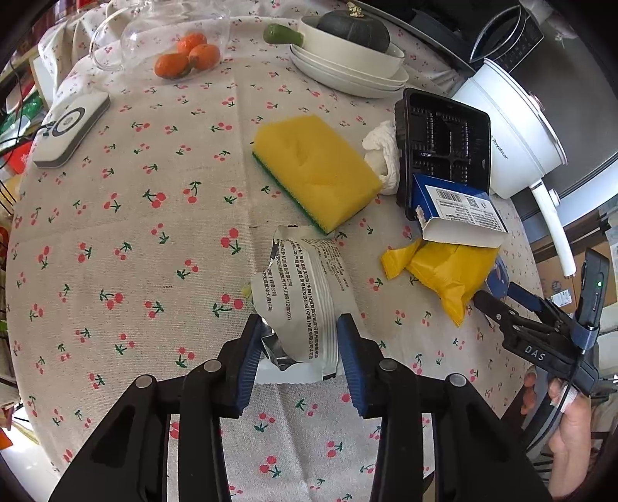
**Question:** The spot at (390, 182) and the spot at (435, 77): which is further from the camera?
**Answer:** The spot at (435, 77)

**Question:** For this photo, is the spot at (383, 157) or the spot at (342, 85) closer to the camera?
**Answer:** The spot at (383, 157)

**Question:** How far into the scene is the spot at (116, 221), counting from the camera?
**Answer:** ~0.123 m

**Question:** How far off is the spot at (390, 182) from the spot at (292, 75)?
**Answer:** ~0.193 m

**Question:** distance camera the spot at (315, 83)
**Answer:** ~0.240 m

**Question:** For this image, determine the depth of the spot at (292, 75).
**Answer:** ~0.229 m

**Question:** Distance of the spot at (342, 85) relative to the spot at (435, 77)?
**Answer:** ~0.315 m

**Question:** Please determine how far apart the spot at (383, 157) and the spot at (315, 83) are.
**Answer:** ~0.164 m

